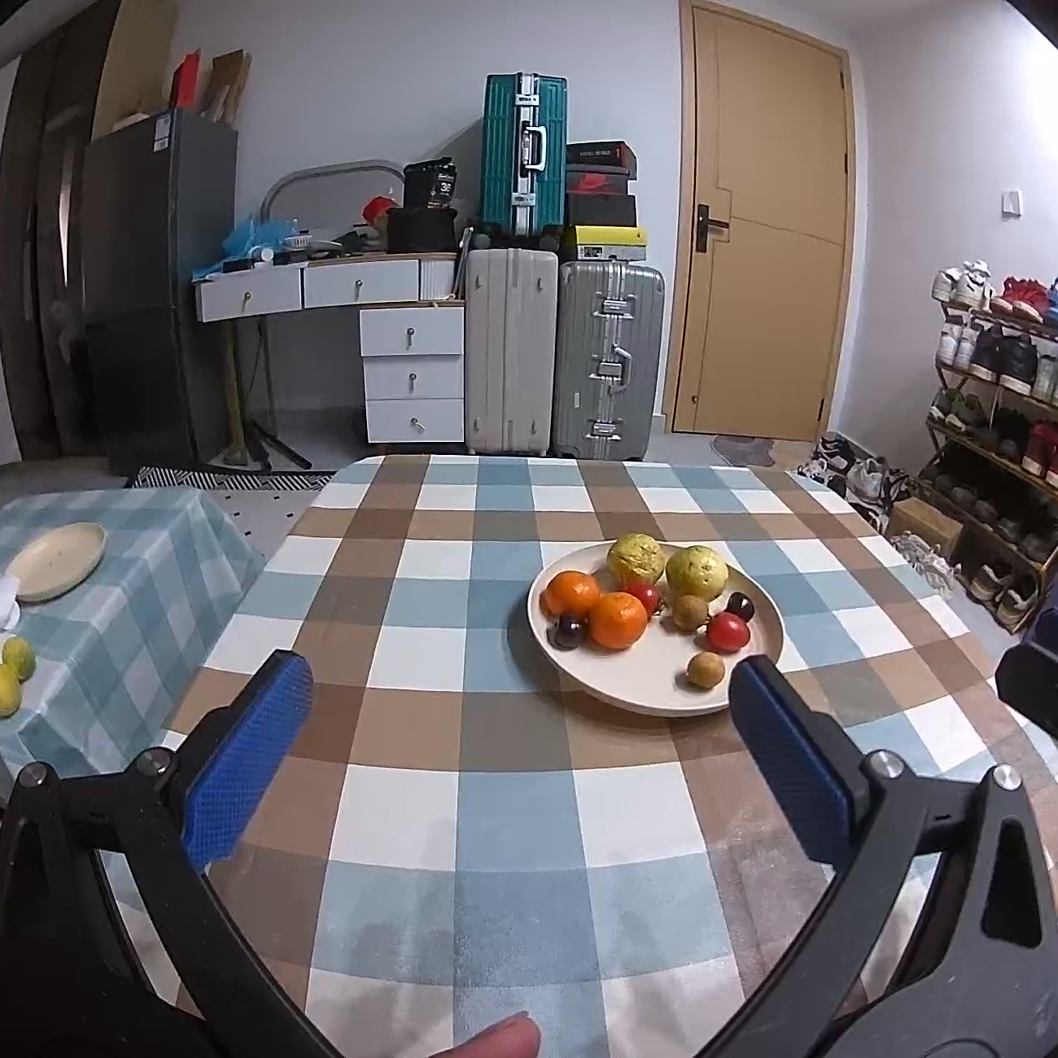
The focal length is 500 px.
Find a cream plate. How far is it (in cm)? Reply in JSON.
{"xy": [643, 677], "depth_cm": 32.6}
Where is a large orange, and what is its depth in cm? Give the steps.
Pixel: (615, 622)
Opposite edges: (606, 648), (628, 594)
Span in pixels = √((628 - 606)² + (648 - 594)²) = 58 px
Physical span ≈ 4.2 cm
Distance from the camera = focal length × physical span / span in pixels = 500 × 4.2 / 58 = 36.2 cm
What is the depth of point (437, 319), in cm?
153.0
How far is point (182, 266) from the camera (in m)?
1.357
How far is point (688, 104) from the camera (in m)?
1.555
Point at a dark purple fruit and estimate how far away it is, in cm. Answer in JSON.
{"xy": [570, 630], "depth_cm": 34.5}
